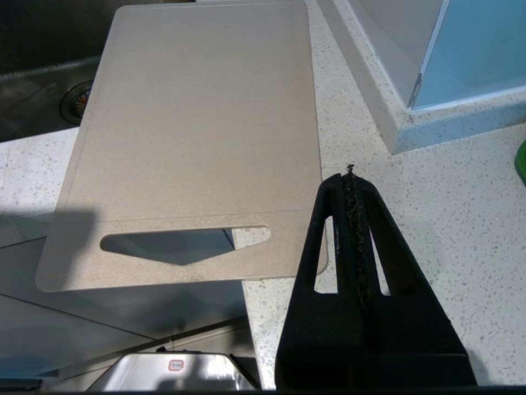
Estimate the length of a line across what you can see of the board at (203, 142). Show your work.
True span ≈ 24.2 cm
Edges: (72, 150), (317, 136)
Apparent span = √((317 - 72)² + (150 - 136)²) = 245 px
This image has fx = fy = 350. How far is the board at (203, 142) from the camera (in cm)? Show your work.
Depth = focal length · true span / apparent span = 350 · 24.2 / 245 = 34.6 cm
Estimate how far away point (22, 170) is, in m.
0.341
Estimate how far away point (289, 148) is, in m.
0.340
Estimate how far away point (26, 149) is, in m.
0.353
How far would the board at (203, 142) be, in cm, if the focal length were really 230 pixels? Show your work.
Depth = focal length · true span / apparent span = 230 · 24.2 / 245 = 22.7 cm
